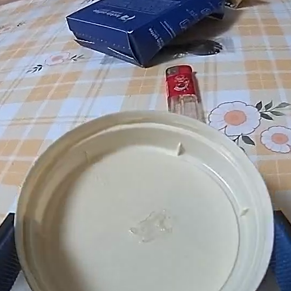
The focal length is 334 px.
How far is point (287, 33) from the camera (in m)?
0.329
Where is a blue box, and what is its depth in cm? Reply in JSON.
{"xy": [145, 21], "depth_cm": 30.3}
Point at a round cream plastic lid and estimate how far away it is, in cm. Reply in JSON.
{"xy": [145, 237], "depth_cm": 11.3}
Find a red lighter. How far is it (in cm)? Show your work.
Position in the image: (182, 88)
Edge pixels: (166, 99), (199, 91)
Span in the image = sqrt((199 - 166)^2 + (99 - 91)^2) = 34 px
Physical span: about 2.7 cm
Depth = focal length * physical span / span in the image = 334 * 2.7 / 34 = 26.5 cm
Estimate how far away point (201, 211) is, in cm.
11.8
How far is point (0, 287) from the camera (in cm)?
8.6
